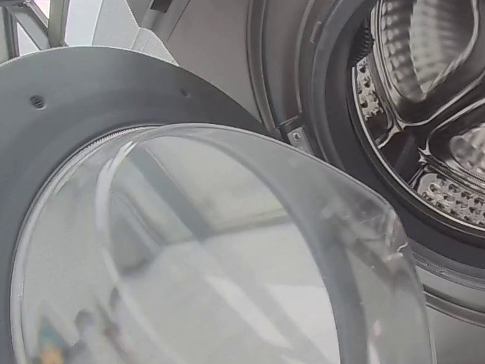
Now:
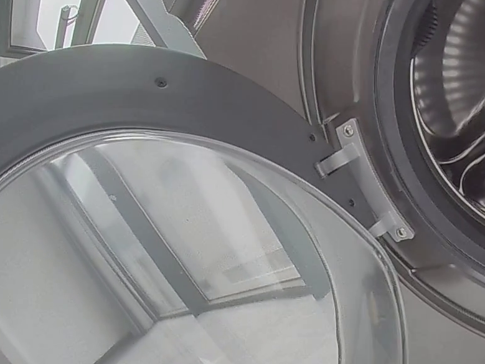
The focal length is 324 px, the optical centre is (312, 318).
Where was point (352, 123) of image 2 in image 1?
[299, 131]
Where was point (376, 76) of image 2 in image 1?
[312, 101]
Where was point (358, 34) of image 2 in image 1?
[296, 62]
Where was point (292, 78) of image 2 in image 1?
[250, 89]
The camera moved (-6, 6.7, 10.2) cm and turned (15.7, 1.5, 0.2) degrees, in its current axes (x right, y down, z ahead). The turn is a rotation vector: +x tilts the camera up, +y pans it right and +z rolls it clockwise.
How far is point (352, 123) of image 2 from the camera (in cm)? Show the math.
Match in image 1: (299, 131)
Lens distortion: too large to triangulate
Depth by eye ~ 27.1 cm
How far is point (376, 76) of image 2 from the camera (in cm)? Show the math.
Match in image 1: (312, 101)
Lens distortion: too large to triangulate
Depth by eye ~ 22.2 cm
